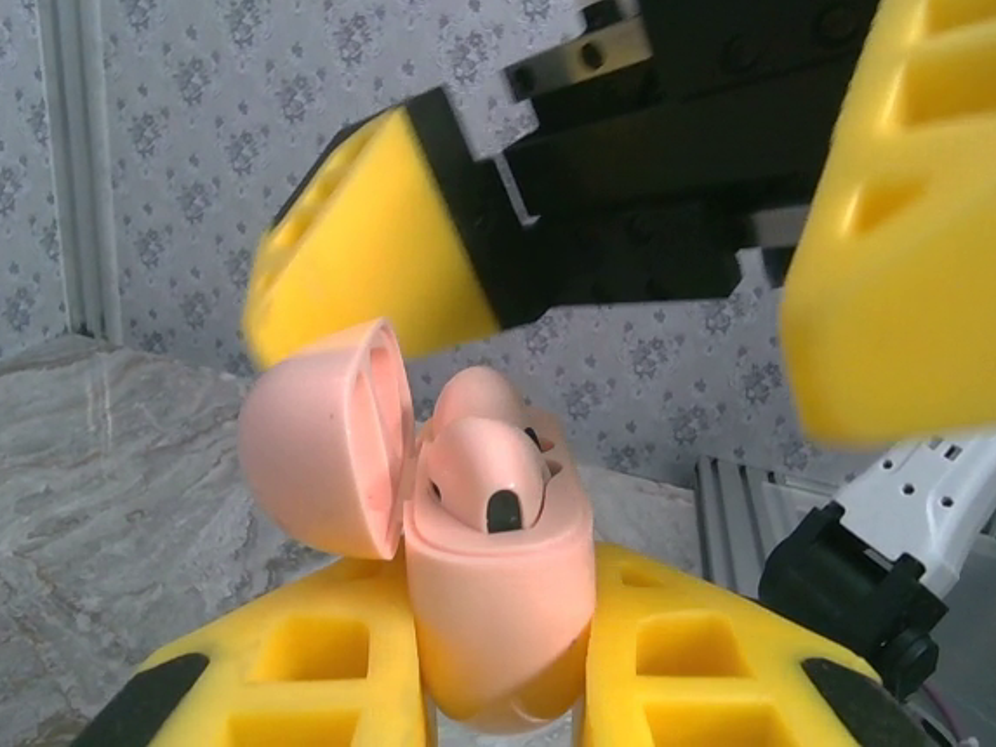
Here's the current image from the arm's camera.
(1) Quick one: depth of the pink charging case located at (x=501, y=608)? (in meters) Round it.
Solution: 0.06m
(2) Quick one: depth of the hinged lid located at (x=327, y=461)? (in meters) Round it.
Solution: 0.07m
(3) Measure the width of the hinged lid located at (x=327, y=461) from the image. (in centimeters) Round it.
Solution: 2cm
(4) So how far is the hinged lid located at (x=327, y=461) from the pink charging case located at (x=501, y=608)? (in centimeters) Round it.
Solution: 2cm
